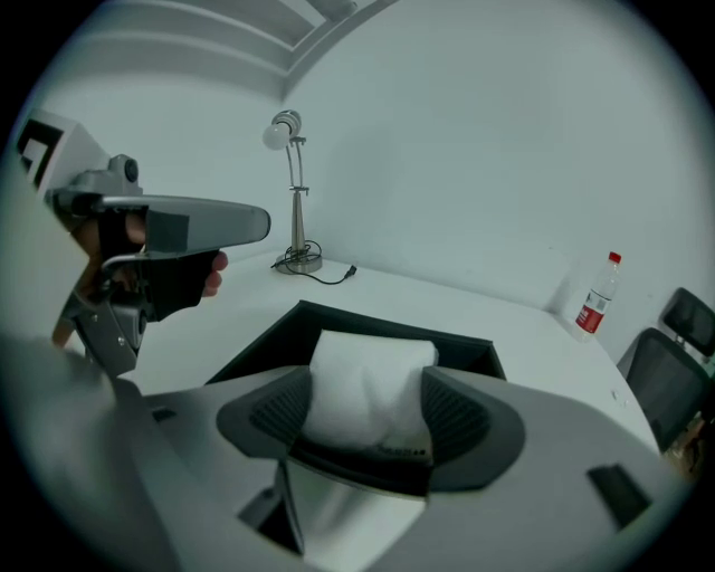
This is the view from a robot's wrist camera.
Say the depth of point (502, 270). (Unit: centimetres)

38.4 centimetres

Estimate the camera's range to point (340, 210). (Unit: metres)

0.545 metres

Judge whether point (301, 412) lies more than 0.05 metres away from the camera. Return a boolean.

True

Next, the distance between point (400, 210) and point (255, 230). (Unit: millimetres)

442 millimetres

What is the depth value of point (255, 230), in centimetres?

9.8 centimetres

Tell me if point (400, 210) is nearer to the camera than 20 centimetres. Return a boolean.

False

